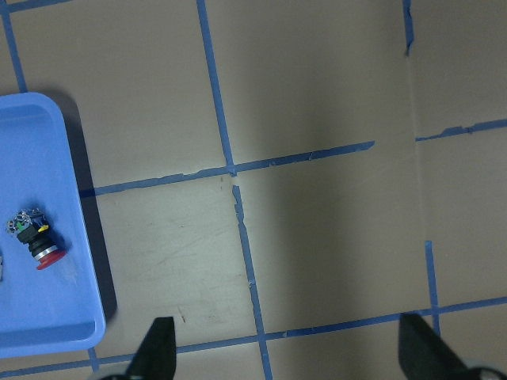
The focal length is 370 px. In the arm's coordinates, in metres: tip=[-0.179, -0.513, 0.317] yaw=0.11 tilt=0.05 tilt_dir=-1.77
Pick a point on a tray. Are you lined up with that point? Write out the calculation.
Tray: pixel (47, 142)
Spot straight below the gripper: (269, 196)
Gap right in the image: about -0.283 m
Gap up in the image: about 0.071 m
Image right, in the arm's axes = (cos(yaw), sin(yaw)) = (cos(0.11), sin(0.11)) = (0.994, 0.110)
Image up, in the arm's axes = (-sin(yaw), cos(yaw)) = (-0.110, 0.994)
Move = gap right * image right + gap up * image up = -0.283 * (0.994, 0.110) + 0.071 * (-0.110, 0.994) = (-0.289, 0.039) m
New position = tip + move = (-0.179, -0.513) + (-0.289, 0.039) = (-0.468, -0.474) m
Distance to move = sqrt((-0.289)^2 + 0.039^2) = 0.292 m
Lined up (within 0.02 m)? 0.292 >= 0.02, so no
